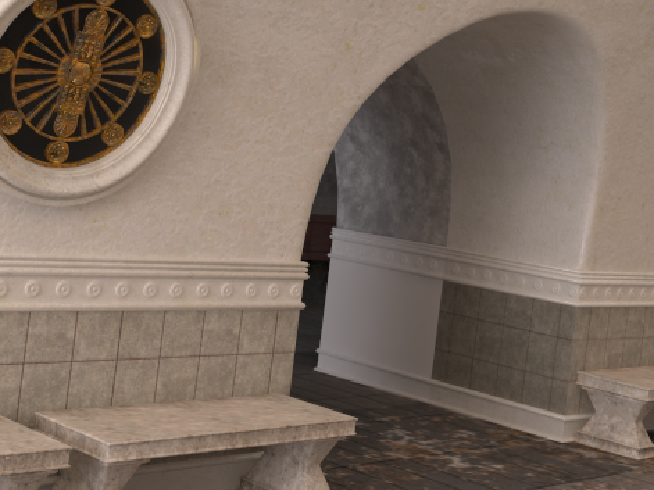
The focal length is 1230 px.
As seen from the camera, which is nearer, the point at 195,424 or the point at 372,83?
the point at 195,424

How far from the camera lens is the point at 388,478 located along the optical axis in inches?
289

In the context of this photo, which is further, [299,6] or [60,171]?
[299,6]

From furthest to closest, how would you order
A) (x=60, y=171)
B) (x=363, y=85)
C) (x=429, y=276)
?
1. (x=429, y=276)
2. (x=363, y=85)
3. (x=60, y=171)

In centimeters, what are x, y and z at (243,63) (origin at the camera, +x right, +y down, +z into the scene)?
(-42, -91, 615)

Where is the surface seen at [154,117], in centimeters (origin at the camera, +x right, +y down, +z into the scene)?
(-81, -61, 589)

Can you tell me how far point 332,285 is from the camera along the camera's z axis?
10.6 m

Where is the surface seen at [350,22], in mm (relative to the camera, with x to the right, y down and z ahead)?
(123, -1169, 6424)

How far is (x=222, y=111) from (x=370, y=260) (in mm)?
4237

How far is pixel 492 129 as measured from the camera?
916 centimetres

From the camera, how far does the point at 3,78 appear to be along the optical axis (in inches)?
231

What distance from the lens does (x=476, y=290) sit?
31.0 ft

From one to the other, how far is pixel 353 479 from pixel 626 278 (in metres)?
3.04

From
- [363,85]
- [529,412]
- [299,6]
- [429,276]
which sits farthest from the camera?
[429,276]

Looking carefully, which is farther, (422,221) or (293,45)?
(422,221)

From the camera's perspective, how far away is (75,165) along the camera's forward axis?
5753 millimetres

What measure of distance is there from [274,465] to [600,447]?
3.08m

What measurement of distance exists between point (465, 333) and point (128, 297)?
397cm

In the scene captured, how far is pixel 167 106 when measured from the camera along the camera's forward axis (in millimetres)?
5895

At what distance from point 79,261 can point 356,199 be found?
187 inches

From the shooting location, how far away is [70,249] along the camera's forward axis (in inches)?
231

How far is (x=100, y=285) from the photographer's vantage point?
6.00 meters

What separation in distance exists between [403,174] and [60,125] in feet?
15.5
